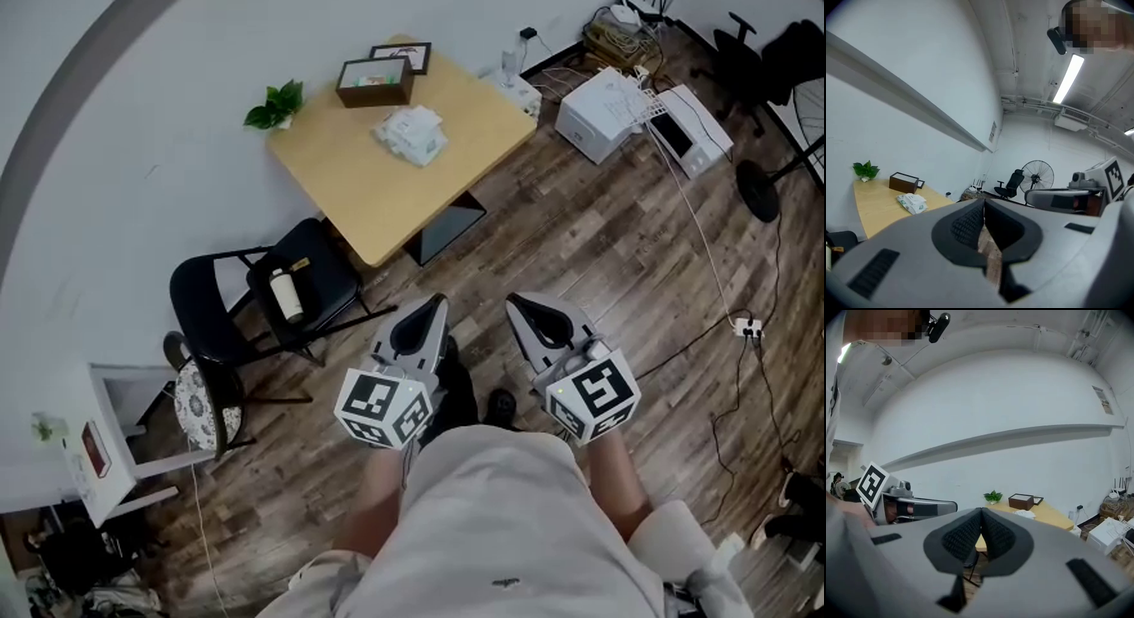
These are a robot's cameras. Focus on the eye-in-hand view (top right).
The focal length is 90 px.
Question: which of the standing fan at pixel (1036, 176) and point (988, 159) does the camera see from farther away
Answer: Point (988, 159)

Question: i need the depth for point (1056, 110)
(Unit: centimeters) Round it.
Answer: Approximately 224 cm

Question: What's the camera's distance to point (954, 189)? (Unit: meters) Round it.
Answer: Approximately 1.74 m

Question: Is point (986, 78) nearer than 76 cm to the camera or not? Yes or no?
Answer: No

